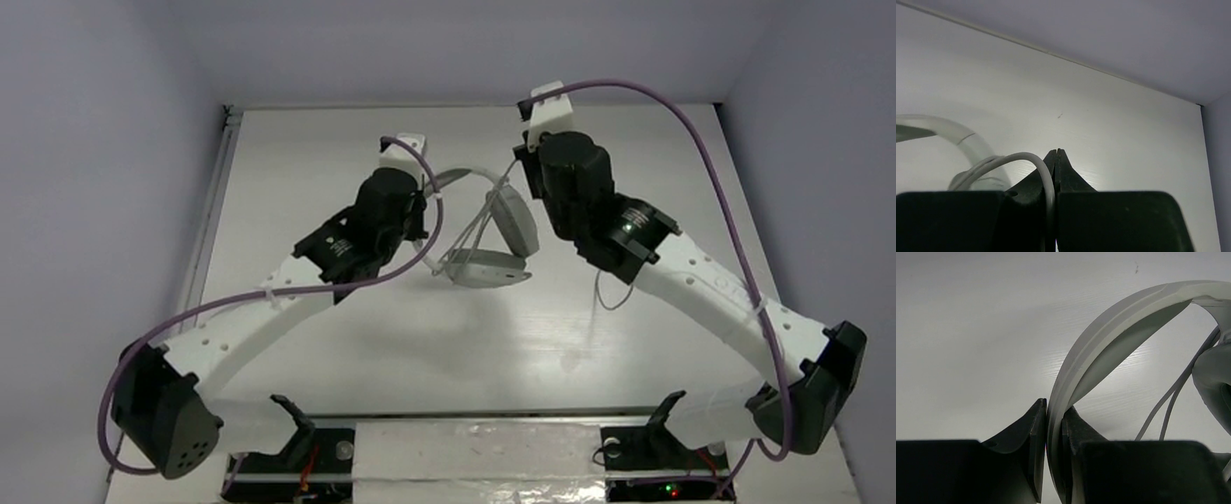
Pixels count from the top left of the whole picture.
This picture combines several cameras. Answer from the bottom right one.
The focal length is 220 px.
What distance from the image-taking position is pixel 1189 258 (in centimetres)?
43.5

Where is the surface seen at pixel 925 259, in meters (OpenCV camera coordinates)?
(-0.254, -0.216, 0.394)

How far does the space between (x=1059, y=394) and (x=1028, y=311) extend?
31.6 cm

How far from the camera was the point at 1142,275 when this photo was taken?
420 mm

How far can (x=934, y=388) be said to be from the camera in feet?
1.136

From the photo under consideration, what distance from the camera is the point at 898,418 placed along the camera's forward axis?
1.091ft

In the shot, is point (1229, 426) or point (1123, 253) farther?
point (1123, 253)

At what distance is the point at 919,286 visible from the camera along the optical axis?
382mm

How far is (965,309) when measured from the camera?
37.9 cm

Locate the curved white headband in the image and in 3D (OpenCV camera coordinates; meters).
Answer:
(1116, 326), at (0.023, -0.022, 0.095)

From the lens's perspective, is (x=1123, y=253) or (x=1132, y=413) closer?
(x=1132, y=413)

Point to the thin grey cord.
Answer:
[1171,404]

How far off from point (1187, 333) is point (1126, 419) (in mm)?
200

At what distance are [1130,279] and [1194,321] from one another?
0.473 feet

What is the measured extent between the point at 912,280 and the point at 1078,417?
0.437 metres

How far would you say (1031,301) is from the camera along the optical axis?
0.391 meters

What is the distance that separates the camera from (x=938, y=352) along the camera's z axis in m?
0.359

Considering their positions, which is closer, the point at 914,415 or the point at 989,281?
the point at 914,415

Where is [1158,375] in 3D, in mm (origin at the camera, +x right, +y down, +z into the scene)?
(167, -3, 378)
